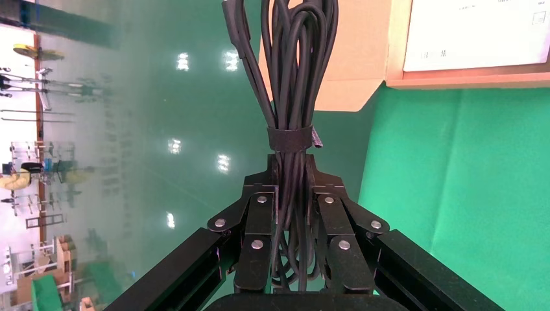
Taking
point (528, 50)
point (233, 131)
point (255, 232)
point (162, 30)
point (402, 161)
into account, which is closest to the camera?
point (255, 232)

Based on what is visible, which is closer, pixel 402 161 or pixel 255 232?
pixel 255 232

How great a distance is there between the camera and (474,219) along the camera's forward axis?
343mm

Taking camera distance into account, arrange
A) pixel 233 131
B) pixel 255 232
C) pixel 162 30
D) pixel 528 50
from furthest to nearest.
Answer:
1. pixel 162 30
2. pixel 233 131
3. pixel 528 50
4. pixel 255 232

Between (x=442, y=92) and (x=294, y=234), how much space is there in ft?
1.023

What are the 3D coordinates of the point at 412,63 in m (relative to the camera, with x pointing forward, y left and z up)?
(0.375, -0.183, 0.128)

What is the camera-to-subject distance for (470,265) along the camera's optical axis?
0.349 metres

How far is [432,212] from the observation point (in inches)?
14.73

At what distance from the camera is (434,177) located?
36.9cm

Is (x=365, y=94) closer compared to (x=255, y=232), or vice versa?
(x=255, y=232)

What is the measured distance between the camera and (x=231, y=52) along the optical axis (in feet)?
1.992

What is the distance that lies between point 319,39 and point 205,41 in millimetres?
614

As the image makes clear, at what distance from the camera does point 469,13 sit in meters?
0.330

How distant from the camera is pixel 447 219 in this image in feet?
1.187

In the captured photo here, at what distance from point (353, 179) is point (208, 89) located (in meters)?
0.411

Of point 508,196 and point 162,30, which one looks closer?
point 508,196

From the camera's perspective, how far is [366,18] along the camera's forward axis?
1.208 feet

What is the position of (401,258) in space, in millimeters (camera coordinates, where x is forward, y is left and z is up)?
(91, -41, -32)

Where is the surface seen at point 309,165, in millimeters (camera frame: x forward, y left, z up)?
(147, -18, -3)

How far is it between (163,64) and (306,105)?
0.803 m

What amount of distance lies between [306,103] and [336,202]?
0.049 metres

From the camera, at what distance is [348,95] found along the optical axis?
15.55 inches

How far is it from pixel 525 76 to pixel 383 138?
6.59 inches
